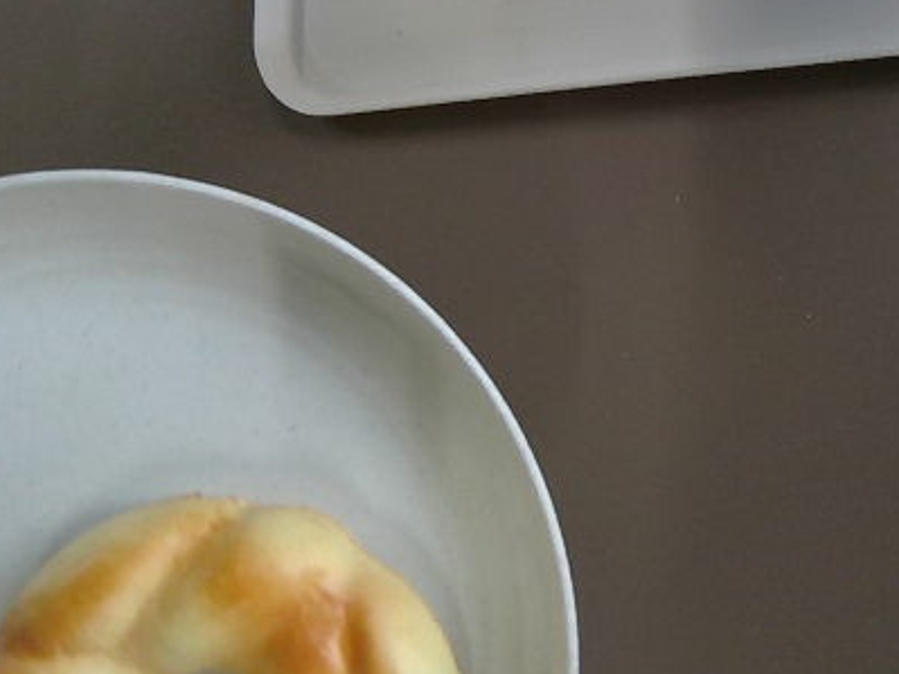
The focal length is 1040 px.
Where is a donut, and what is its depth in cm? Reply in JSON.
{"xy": [185, 584], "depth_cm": 19.5}
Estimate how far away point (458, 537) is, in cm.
20.9
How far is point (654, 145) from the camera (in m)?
0.36
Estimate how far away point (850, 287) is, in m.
0.33
